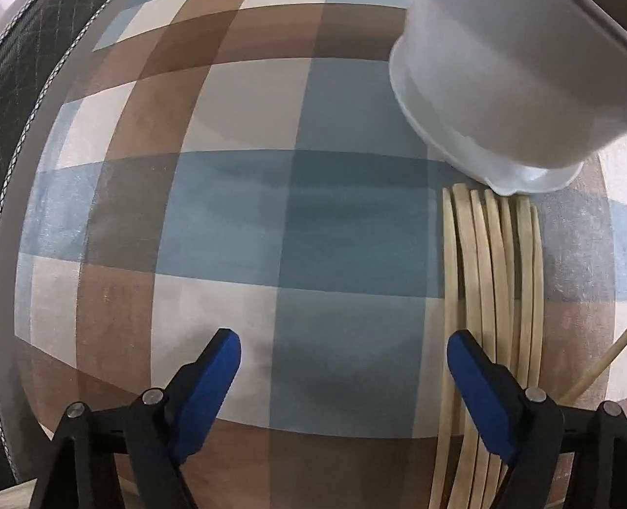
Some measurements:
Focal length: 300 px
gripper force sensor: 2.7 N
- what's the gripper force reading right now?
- 2.7 N
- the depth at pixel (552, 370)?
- 106 millimetres.
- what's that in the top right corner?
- It's a white container with a rim, like a cup or pot, only partly in view.
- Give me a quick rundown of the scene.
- The wrist view looks down on a plaid surface in blue, brown and off-white. A row of thin wooden sticks lies on the right, with a white container just above them. Two black gripper fingers with blue pads reach in from the bottom.
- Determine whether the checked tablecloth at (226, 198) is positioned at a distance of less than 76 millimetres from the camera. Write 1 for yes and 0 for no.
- 0
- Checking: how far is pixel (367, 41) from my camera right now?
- That's 146 millimetres.
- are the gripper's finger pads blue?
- Yes, both finger pads are blue.
